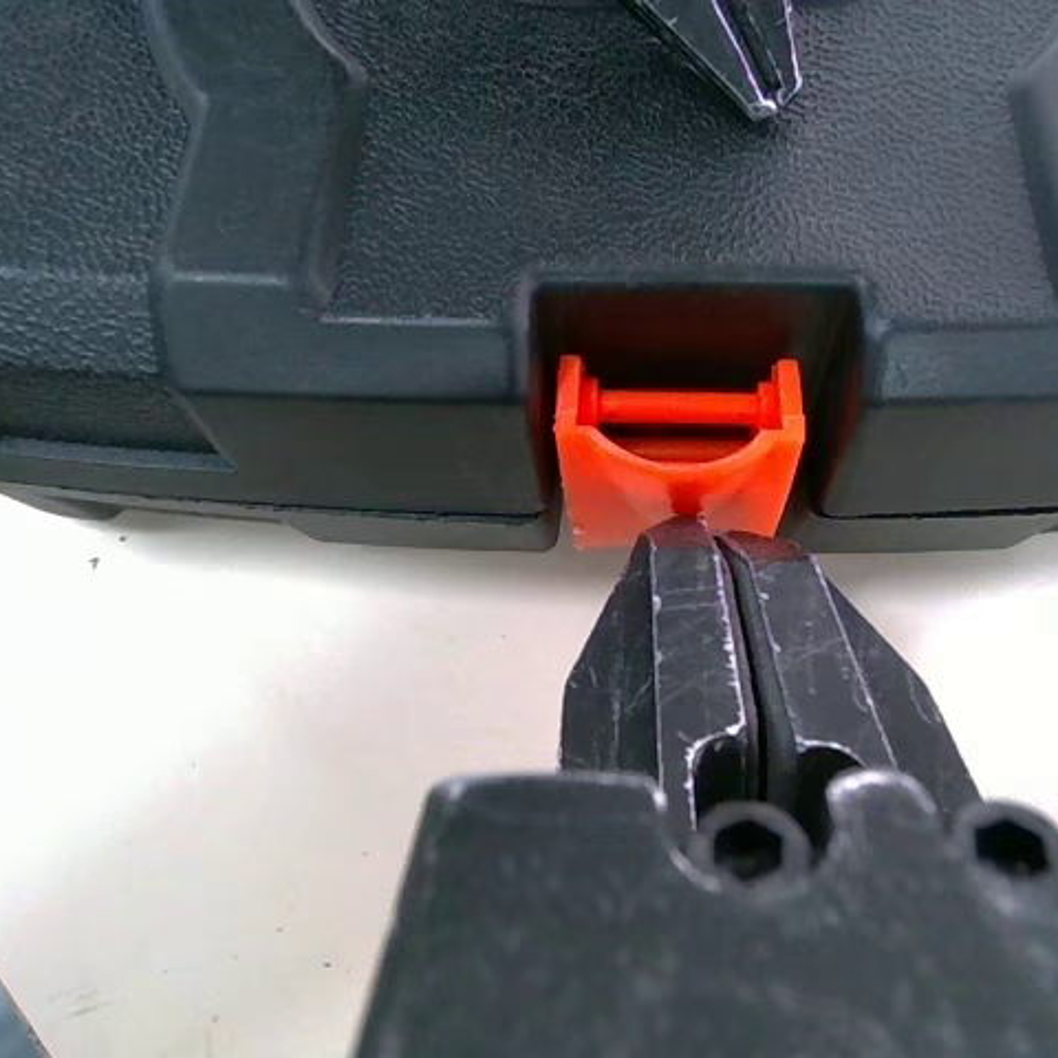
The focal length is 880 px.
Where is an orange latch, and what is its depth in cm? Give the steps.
Location: (649, 457)
Endpoints: (558, 451), (801, 451)
Apparent span = 801 - 558 = 243 px
Physical span ≈ 2.7 cm
Distance = focal length · physical span / apparent span = 880 · 2.7 / 243 = 9.8 cm
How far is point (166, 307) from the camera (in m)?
0.093
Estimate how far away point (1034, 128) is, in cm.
9.9
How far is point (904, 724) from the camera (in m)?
0.065
